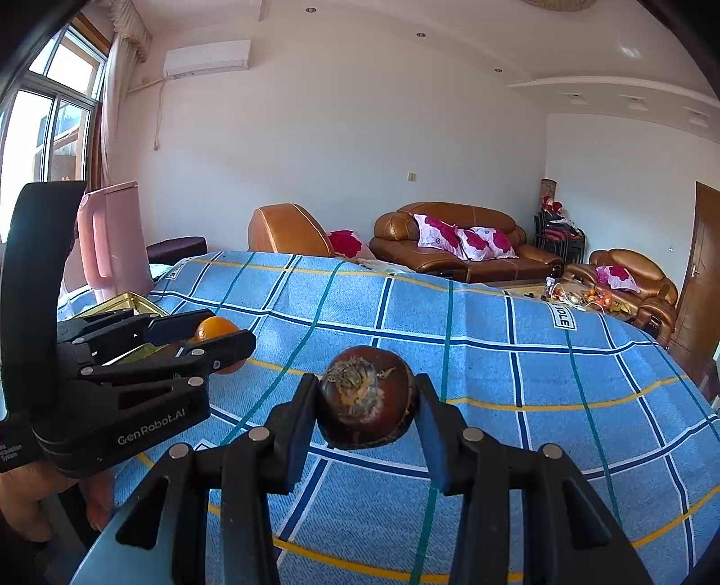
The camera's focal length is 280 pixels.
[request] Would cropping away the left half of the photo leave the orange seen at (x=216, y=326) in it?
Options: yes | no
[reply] no
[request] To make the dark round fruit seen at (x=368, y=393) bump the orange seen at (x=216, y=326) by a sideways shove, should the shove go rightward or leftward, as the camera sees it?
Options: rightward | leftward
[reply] leftward
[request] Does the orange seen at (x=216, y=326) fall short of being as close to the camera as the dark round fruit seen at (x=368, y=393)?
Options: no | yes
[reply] yes
